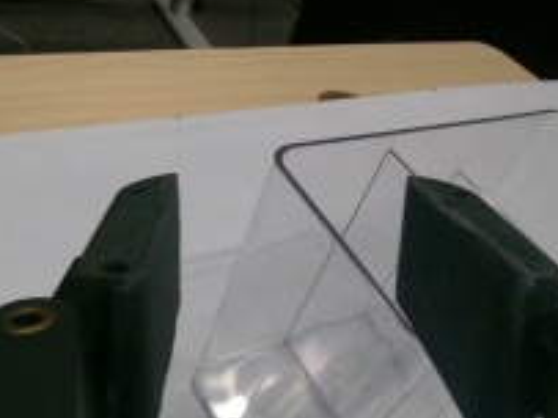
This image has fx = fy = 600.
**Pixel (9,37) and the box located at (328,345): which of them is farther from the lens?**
pixel (9,37)

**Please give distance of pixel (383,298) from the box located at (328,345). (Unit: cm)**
around 3.9 centimetres

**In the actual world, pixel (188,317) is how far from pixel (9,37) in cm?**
around 141.9 centimetres

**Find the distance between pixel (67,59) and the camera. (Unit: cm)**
around 36.1 centimetres

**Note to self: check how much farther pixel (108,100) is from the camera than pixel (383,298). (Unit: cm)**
around 23.4 centimetres

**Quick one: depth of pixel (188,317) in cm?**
around 22.5 centimetres

